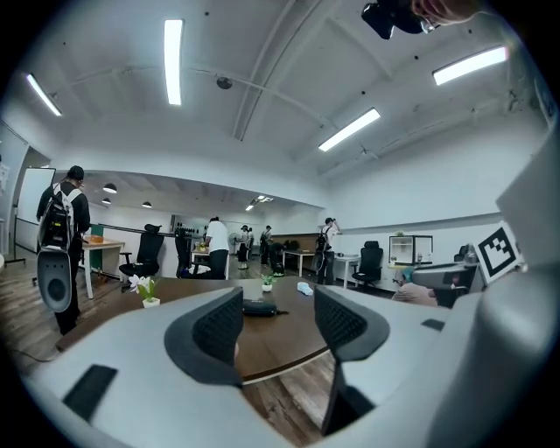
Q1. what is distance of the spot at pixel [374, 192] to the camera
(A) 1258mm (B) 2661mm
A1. (B) 2661mm

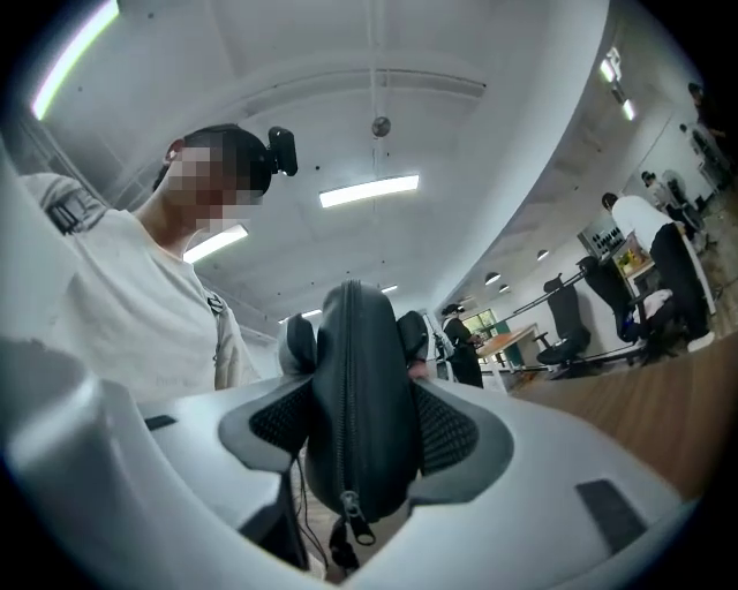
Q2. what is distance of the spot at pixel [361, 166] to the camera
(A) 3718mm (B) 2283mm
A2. (B) 2283mm

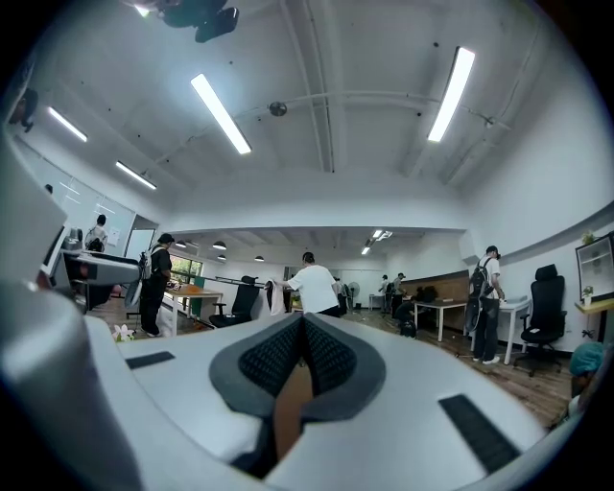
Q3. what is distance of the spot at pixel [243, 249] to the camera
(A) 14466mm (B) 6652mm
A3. (B) 6652mm

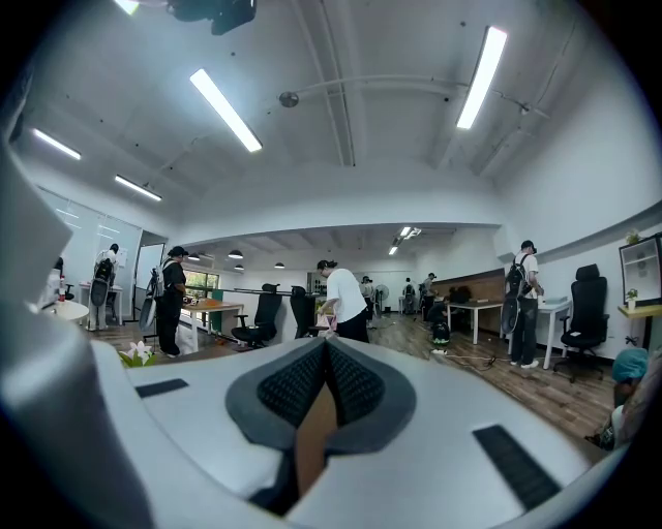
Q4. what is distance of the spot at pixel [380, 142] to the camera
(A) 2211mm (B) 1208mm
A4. (A) 2211mm

